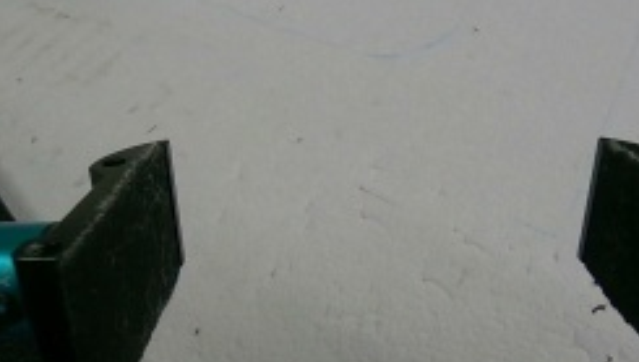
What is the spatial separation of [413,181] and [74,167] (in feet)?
0.394

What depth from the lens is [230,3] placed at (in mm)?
266

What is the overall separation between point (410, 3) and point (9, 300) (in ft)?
0.732

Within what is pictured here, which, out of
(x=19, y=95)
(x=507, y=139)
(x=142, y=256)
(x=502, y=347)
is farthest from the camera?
(x=19, y=95)

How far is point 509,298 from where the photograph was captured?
0.533 feet

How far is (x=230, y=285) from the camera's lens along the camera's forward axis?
171 millimetres

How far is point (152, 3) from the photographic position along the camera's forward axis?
0.884ft

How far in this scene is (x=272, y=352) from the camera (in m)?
0.156

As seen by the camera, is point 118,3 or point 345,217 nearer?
point 345,217

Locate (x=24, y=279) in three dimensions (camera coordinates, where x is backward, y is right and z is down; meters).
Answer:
(-0.071, -0.037, 0.012)

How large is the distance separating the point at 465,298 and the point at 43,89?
0.184 m

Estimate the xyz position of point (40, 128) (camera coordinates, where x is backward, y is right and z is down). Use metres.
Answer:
(-0.219, -0.106, -0.020)

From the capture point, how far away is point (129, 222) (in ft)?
0.297

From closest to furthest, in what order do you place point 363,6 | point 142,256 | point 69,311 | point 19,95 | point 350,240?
1. point 69,311
2. point 142,256
3. point 350,240
4. point 19,95
5. point 363,6

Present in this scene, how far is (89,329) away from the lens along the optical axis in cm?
7.6

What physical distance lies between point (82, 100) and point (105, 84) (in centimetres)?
1.2

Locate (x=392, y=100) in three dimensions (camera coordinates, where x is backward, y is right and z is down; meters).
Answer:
(-0.219, 0.028, -0.031)

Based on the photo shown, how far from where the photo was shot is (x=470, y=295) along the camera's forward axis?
6.45 inches

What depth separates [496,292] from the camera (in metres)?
0.164

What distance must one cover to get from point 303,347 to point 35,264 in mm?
98

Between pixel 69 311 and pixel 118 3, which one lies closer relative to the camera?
pixel 69 311

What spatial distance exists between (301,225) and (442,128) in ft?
0.215

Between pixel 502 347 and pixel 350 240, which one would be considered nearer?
pixel 502 347
